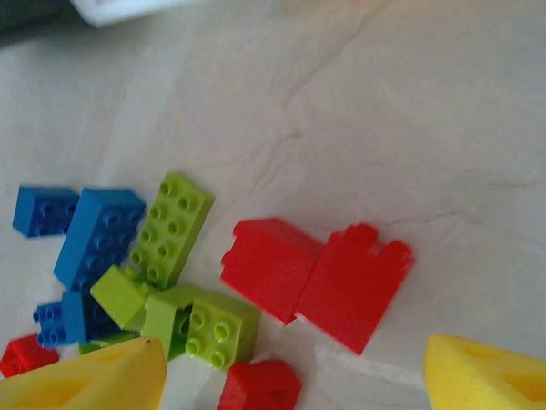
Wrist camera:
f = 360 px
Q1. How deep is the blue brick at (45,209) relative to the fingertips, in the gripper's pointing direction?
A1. 5.8 inches

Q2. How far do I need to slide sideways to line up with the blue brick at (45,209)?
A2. left: 6.4 inches

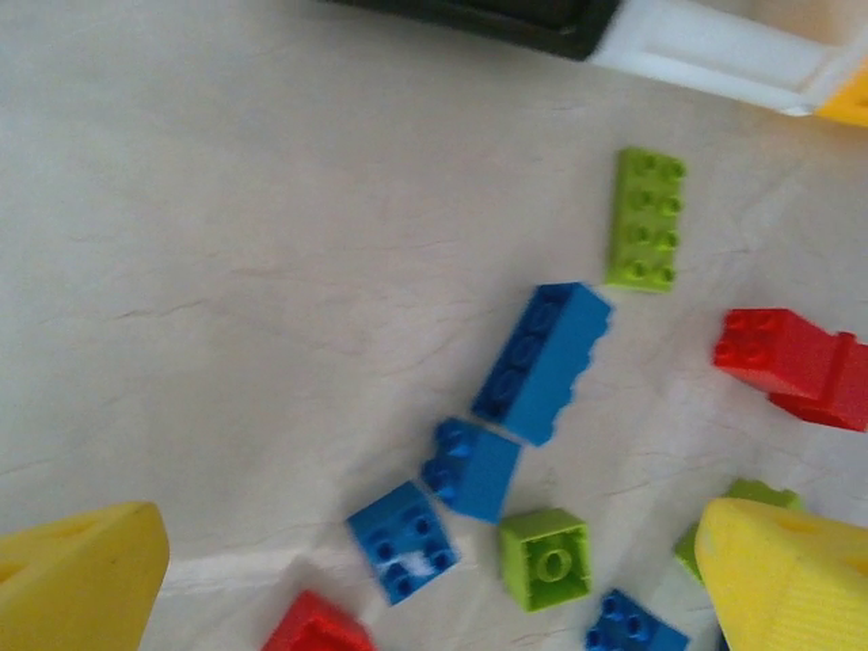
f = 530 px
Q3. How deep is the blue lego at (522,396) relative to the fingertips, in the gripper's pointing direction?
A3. 3.9 inches

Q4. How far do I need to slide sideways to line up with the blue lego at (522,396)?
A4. right: 1.4 inches

